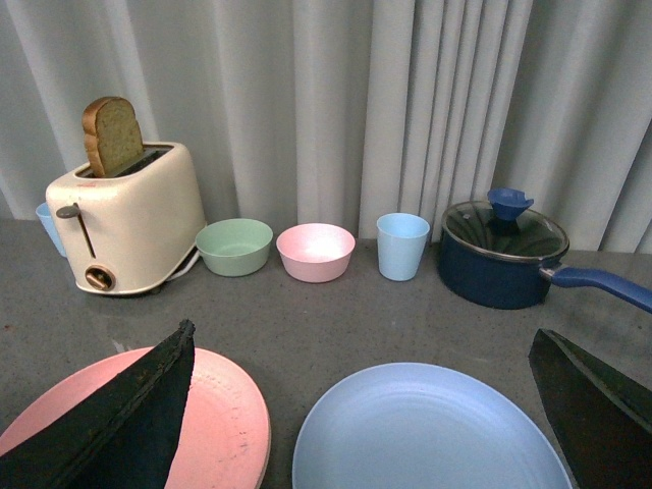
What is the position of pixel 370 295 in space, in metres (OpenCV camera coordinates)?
(0.061, 0.065, 0.565)

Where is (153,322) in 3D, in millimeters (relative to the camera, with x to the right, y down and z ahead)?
(-220, 93, 515)

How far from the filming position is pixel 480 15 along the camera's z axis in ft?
1.660

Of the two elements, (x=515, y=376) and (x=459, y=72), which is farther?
(x=459, y=72)

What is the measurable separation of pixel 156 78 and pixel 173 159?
0.431 ft

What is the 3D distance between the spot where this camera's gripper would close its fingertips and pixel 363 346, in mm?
394

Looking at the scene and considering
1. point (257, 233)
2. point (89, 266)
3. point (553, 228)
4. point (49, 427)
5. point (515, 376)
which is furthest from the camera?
point (257, 233)

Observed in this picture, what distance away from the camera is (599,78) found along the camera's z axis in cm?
56.1

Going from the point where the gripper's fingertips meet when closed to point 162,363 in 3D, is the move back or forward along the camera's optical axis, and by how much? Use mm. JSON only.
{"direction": "back", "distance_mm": 18}

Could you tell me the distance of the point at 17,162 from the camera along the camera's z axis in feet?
2.316

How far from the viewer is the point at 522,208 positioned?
519 millimetres

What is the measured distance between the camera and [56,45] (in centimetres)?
58.9

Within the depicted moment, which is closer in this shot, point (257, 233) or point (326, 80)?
point (326, 80)

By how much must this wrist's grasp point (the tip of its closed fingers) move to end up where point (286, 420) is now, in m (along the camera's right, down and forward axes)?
(-0.047, 0.145, 0.296)

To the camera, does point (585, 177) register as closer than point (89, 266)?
No

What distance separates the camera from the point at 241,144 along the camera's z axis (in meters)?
0.634

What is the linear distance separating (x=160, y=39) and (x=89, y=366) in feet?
1.513

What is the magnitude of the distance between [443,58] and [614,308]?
0.408 m

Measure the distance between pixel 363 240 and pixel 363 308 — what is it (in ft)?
0.582

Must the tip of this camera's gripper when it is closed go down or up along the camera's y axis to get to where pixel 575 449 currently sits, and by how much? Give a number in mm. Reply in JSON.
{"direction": "down", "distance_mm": 20}

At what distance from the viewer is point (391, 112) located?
577mm

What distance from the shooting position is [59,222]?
1.613 feet

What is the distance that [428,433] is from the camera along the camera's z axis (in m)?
0.378

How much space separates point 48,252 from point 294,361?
18.82 inches

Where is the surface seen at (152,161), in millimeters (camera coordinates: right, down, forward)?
(-245, -124, 569)

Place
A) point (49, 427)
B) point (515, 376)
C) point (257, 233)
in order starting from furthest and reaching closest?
point (257, 233)
point (515, 376)
point (49, 427)

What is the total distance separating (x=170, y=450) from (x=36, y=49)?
0.705m
